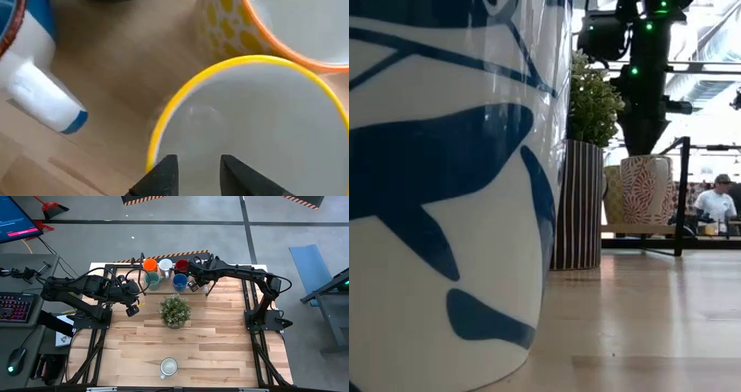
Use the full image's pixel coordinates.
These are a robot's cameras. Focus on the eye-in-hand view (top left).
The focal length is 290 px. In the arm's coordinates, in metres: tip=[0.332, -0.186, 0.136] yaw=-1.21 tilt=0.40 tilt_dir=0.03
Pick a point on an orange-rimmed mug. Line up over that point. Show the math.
Orange-rimmed mug: pixel (326, 11)
Spot straight below the gripper: (160, 143)
Error right in the image ≈ 0.068 m
Error up in the image ≈ 0.072 m
Image right, in the arm's axes = (cos(yaw), sin(yaw)) = (cos(-1.21), sin(-1.21)) = (0.353, -0.936)
Image up, in the arm's axes = (-sin(yaw), cos(yaw)) = (0.936, 0.353)
Move = error right · image right + error up · image up = 0.068 · (0.353, -0.936) + 0.072 · (0.936, 0.353) = (0.091, -0.038) m
Goal = tip + move = (0.332, -0.186) + (0.091, -0.038) = (0.423, -0.224) m
Length of the move = √(0.091² + (-0.038)²) = 0.099 m
Lined up already (within 0.02 m)? 0.099 ≥ 0.02, so no
